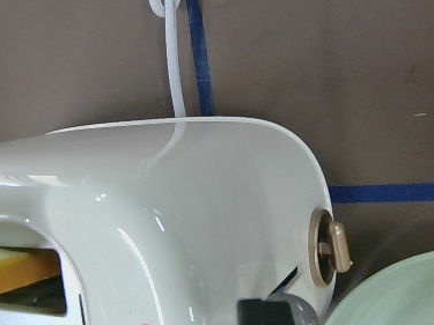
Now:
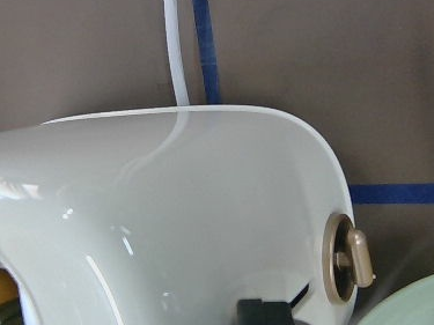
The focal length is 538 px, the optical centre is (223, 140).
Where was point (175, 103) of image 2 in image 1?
[173, 115]
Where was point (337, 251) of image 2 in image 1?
[320, 241]
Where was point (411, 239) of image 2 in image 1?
[381, 233]
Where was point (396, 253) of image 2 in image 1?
[368, 246]
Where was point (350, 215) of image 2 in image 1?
[330, 211]
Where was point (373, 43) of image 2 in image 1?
[348, 64]
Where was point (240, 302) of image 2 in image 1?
on the gripper
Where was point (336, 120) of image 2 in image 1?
[316, 130]
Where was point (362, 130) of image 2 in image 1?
[339, 138]
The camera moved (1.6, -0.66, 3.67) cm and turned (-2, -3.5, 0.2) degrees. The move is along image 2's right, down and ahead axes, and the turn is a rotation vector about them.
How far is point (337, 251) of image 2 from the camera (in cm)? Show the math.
Same point in image 1: (320, 241)
Lens distortion: small
Corrected for the turn = (320, 241) rotated by (2, 3.5, -0.2) degrees = (354, 222)
Disparity in y = 222 - 251 = -29 px
Pixels from centre = 222 - 140 = 82 px
Depth = (focal length * move down - pixels from centre * move ahead) / disparity = (538 * (-0.66) - 82 * 3.67) / (-29) = (-355.08 - 300.94) / (-29) = -656.02 / (-29) = 22.6 cm
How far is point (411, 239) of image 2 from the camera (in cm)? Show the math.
Same point in image 1: (381, 233)
Lens distortion: small
Corrected for the turn = (381, 233) rotated by (2, 3.5, -0.2) degrees = (417, 215)
Disparity in y = 215 - 239 = -24 px
Pixels from centre = 215 - 140 = 75 px
Depth = (focal length * move down - pixels from centre * move ahead) / disparity = (538 * (-0.66) - 75 * 3.67) / (-24) = (-355.08 - 275.25) / (-24) = -630.33 / (-24) = 26.3 cm
